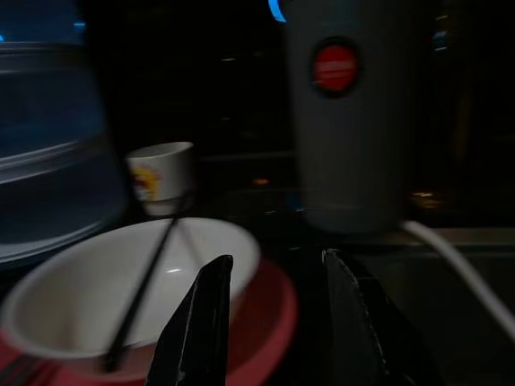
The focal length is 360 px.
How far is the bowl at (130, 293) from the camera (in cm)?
22.1
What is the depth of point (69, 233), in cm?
42.2
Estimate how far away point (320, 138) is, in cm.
34.0
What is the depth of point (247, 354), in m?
0.21
